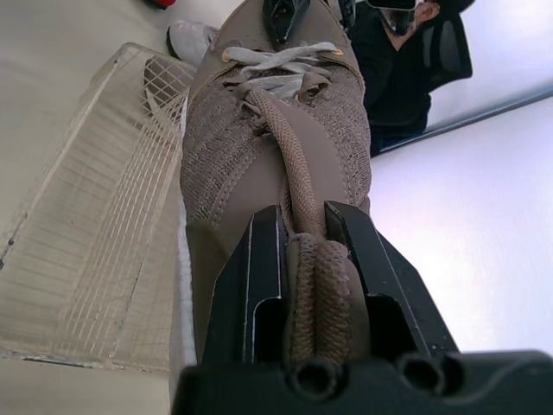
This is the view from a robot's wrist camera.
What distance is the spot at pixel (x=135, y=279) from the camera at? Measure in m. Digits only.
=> 0.367
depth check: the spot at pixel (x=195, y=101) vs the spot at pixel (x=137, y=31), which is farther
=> spot at pixel (x=137, y=31)
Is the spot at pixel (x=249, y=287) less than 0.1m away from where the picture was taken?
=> Yes.
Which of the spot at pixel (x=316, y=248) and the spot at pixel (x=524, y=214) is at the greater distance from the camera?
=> spot at pixel (x=524, y=214)
